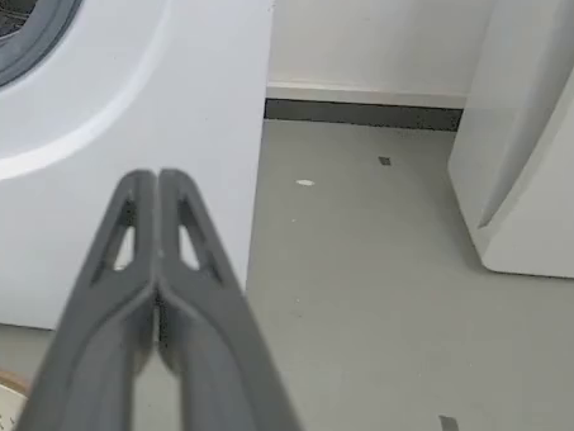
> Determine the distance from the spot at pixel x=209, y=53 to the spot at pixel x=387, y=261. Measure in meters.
Measured point to point, the spot at pixel x=209, y=53 and the spot at pixel x=387, y=261 are 0.486 meters apart.
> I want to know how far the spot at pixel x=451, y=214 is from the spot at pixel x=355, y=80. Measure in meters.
Taking depth into account, the spot at pixel x=451, y=214 and the spot at pixel x=355, y=80 are 0.262 meters apart.
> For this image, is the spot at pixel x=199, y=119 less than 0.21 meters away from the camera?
No
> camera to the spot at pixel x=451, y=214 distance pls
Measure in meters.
The z-distance from the camera to the spot at pixel x=451, y=214 is 0.954 meters.
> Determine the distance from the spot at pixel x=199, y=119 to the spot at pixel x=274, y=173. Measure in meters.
The real-world distance between the spot at pixel x=199, y=119 and the spot at pixel x=274, y=173 is approximately 0.499 meters.
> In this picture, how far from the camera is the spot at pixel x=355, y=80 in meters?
As far as I can tell, the spot at pixel x=355, y=80 is 1.044 meters from the camera.
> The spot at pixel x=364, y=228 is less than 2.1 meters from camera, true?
Yes
